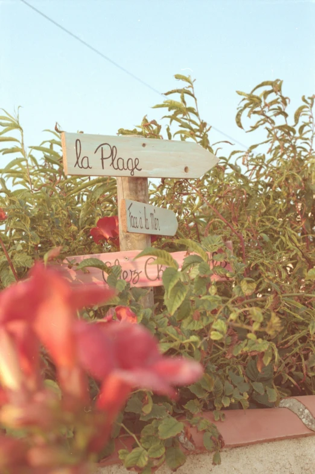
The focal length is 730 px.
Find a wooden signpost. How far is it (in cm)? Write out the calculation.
Pixel: (134, 193)
Edge pixels: (134, 136), (145, 306)
Apparent span = √((145 − 134)² + (306 − 136)²) = 170 px
Real span ≈ 43.0 cm
Distance = focal length × real span ÷ apparent span = 730 × 43.0 ÷ 170 = 184.6 cm
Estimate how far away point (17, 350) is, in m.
0.863
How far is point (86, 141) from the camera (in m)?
1.776
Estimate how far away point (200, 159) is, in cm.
194.9
